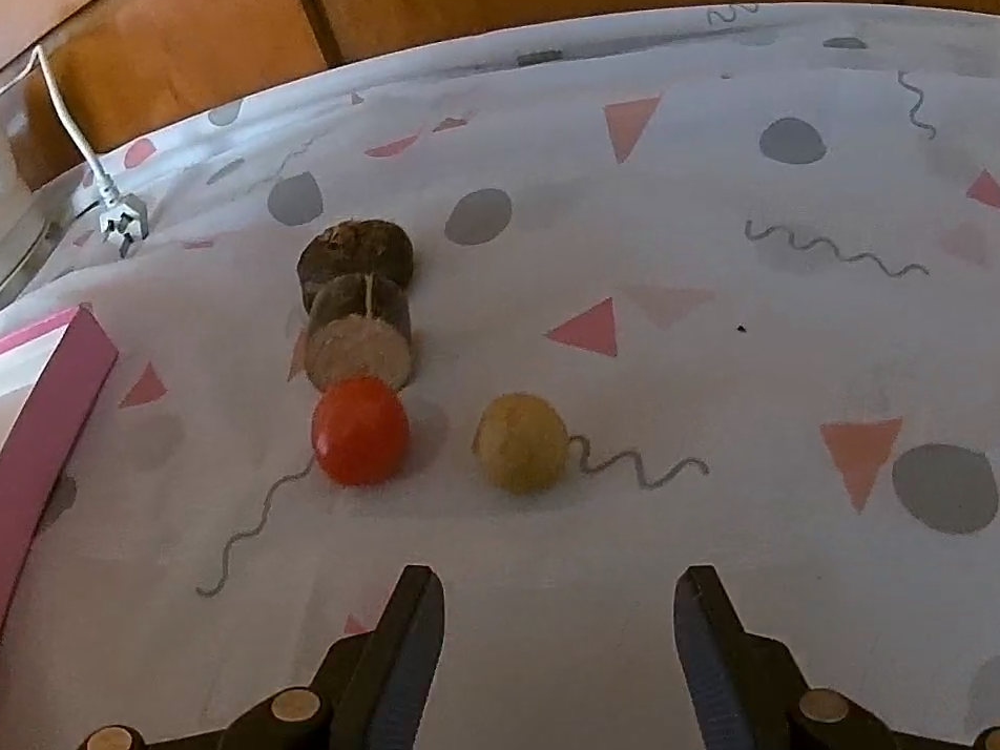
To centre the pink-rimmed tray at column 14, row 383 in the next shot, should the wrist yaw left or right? left
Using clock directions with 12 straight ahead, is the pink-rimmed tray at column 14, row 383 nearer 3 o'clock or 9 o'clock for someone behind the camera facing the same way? 9 o'clock
